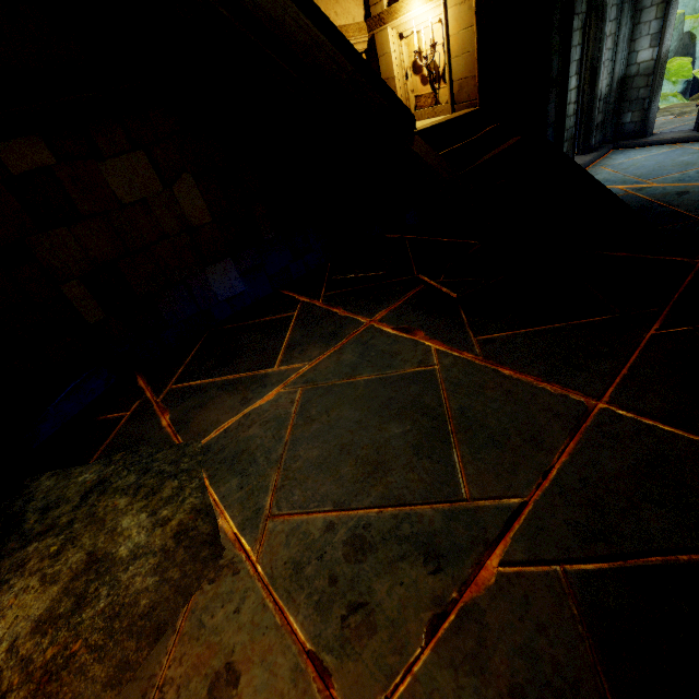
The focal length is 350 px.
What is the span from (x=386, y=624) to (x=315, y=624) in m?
0.44

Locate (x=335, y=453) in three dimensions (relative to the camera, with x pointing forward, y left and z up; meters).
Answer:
(3.13, 0.12, -0.93)

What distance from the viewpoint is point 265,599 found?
231cm

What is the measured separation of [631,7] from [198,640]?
11.9 m

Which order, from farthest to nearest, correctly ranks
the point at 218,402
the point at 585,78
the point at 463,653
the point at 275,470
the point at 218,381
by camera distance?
1. the point at 585,78
2. the point at 218,381
3. the point at 218,402
4. the point at 275,470
5. the point at 463,653

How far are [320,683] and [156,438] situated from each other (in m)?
3.01

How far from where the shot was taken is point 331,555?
2.43 m

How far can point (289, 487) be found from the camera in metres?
2.97

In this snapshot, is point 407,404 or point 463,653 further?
point 407,404

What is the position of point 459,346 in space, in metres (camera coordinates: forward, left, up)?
(3.89, -1.22, 0.03)

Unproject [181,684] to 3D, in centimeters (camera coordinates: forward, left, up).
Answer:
(205, 99, -197)

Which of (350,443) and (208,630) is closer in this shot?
(208,630)

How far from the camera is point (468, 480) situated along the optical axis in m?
2.61

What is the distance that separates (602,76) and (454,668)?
1038 centimetres

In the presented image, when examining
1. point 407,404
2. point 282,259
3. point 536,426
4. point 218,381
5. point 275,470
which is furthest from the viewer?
point 282,259

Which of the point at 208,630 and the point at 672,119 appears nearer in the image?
the point at 208,630

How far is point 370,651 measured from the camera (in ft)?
6.41

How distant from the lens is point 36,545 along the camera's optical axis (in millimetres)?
2922

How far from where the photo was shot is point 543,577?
6.63 ft

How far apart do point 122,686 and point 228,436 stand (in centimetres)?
194

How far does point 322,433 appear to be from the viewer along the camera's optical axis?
11.1 ft

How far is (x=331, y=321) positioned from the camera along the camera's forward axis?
5.11m

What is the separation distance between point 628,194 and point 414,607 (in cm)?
723
